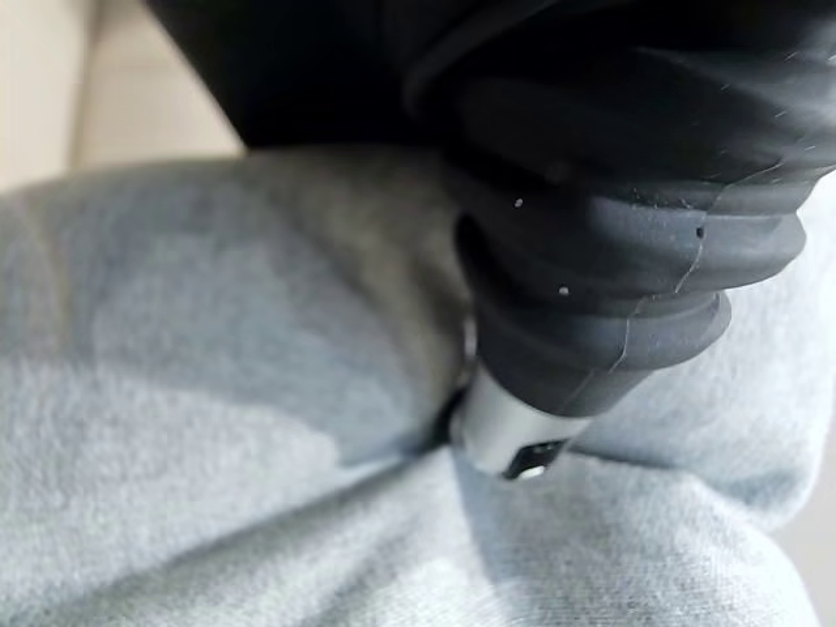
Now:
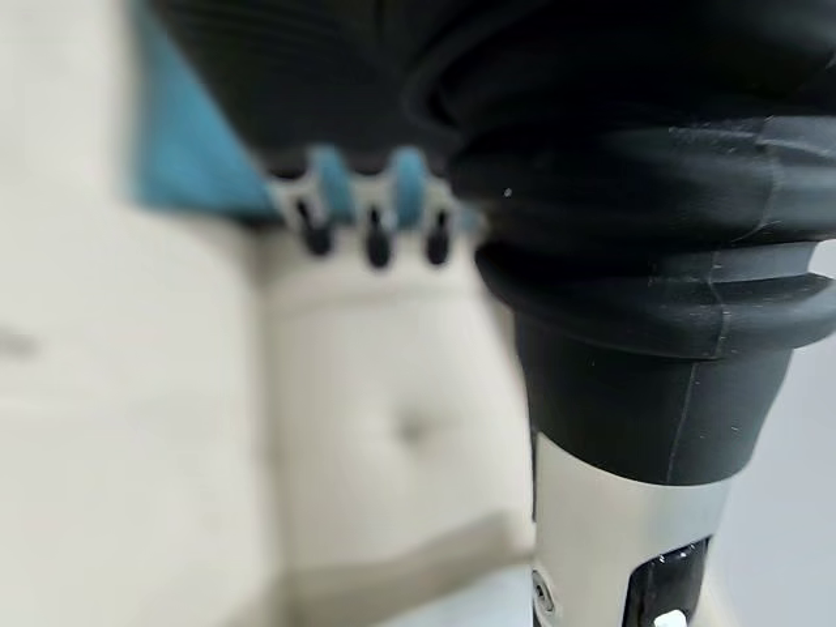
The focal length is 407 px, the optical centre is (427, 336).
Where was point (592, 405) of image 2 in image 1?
on the gripper
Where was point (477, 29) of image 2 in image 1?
on the gripper
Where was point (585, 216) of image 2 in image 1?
on the gripper
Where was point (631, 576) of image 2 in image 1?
on the gripper
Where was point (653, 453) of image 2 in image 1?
on the gripper
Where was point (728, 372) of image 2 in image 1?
on the gripper
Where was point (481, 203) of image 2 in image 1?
on the gripper
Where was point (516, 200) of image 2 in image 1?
on the gripper
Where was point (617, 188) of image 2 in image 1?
on the gripper
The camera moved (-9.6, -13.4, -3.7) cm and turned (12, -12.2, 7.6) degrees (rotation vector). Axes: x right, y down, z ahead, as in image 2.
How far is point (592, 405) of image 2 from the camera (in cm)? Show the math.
Match in image 1: it moves with the camera, so can't triangulate
Depth ≈ 9.4 cm
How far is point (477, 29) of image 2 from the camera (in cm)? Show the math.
Match in image 1: it moves with the camera, so can't triangulate
Depth ≈ 6.1 cm
